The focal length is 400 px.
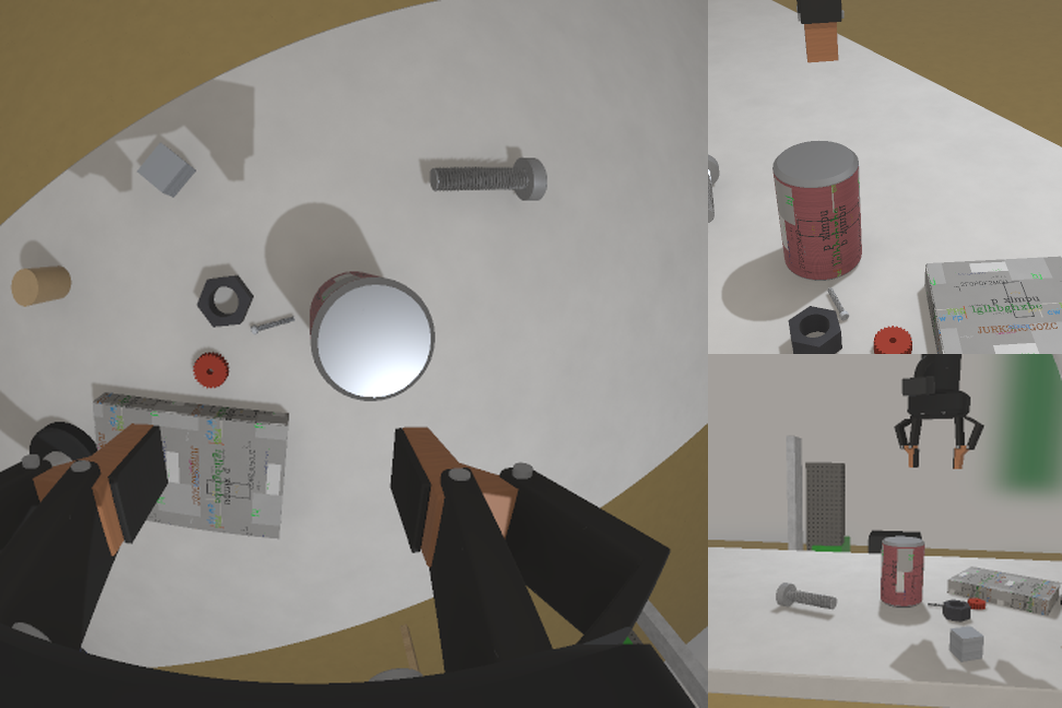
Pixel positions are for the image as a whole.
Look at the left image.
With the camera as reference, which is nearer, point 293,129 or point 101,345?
point 293,129

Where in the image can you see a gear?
(207, 373)

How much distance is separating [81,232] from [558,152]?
17.69 inches

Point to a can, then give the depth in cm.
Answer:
(369,335), 22.9 cm

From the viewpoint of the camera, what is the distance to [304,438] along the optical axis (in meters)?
0.36

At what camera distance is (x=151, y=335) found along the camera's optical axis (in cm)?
32.0

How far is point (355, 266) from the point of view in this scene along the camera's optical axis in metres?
0.33

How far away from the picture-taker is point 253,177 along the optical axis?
0.30 meters

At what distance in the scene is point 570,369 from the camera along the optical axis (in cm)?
37.5

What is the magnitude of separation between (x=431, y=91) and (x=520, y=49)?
11.8 cm

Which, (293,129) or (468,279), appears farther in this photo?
(468,279)

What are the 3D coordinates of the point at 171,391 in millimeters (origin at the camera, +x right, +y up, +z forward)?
(-162, -34, 334)

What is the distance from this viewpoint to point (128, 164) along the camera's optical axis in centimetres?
28.2

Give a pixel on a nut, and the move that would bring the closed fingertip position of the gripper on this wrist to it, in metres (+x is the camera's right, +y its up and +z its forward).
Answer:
[211, 307], offset (-0.092, 0.067, 0.199)

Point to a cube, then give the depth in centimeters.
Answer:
[165, 170], 26.3 centimeters

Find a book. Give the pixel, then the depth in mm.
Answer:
(210,462), 326 mm

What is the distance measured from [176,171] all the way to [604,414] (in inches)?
19.05

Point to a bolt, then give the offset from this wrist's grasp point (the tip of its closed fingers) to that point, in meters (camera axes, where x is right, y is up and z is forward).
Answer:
[272, 324], offset (-0.045, 0.053, 0.217)

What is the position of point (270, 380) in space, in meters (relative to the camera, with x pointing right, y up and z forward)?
(-0.072, -0.024, 0.342)

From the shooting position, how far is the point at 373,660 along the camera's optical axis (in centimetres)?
161.9

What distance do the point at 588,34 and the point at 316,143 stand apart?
342 millimetres

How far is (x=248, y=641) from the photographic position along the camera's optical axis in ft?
1.38
